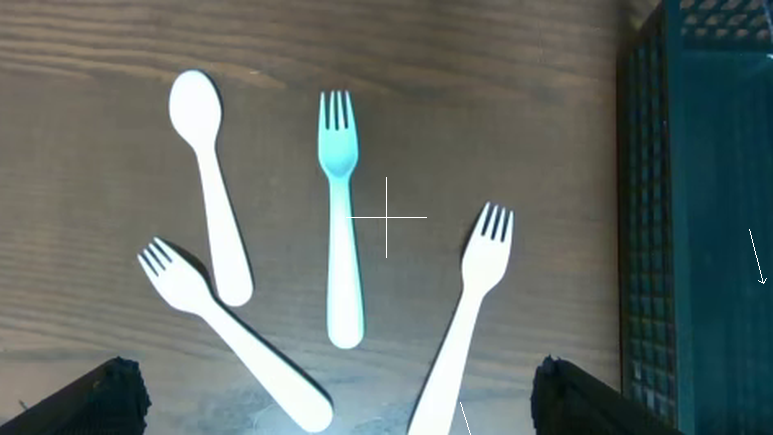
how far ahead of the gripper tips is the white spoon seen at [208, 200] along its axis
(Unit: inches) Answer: Approximately 9.5 inches
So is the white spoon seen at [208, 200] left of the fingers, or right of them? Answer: Left
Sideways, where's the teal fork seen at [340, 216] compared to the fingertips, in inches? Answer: 0.2 inches right
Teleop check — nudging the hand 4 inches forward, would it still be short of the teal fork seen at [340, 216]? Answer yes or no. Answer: Yes
